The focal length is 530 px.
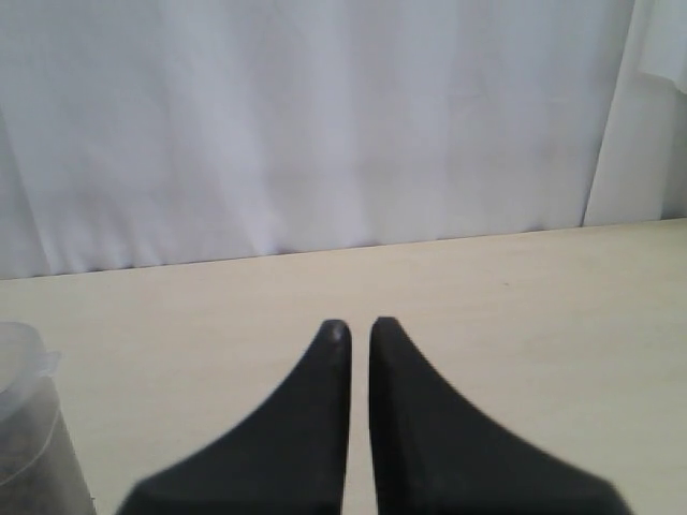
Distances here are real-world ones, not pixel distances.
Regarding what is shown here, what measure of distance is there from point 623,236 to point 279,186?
0.471m

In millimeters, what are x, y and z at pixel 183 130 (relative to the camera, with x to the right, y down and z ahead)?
(-200, -132, 666)

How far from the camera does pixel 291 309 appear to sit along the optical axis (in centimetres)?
61.0

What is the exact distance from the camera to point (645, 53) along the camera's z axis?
650 mm

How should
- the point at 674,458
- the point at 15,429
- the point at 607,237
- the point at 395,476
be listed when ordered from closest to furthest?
the point at 395,476 → the point at 15,429 → the point at 674,458 → the point at 607,237

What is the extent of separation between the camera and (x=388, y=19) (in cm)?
62.1

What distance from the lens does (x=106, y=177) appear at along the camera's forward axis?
68.8cm

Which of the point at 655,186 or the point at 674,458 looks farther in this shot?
the point at 655,186

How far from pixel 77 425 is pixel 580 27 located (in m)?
0.680

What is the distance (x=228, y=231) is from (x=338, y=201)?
159 mm

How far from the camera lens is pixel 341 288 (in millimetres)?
647

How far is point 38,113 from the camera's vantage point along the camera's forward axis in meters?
0.649

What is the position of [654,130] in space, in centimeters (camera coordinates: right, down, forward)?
(40.8, -13.8, 70.0)

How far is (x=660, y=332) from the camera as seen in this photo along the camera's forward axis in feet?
1.700

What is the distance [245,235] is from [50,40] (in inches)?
12.75

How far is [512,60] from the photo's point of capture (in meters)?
0.650

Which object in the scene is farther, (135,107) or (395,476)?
(135,107)

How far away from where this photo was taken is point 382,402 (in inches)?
3.56

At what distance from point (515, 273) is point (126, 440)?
0.461 metres

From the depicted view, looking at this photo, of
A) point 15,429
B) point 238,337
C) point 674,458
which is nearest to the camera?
point 15,429

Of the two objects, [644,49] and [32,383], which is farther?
[644,49]

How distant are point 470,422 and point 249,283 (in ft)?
2.034

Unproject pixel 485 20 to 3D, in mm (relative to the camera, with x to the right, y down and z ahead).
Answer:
(168, -253, 628)
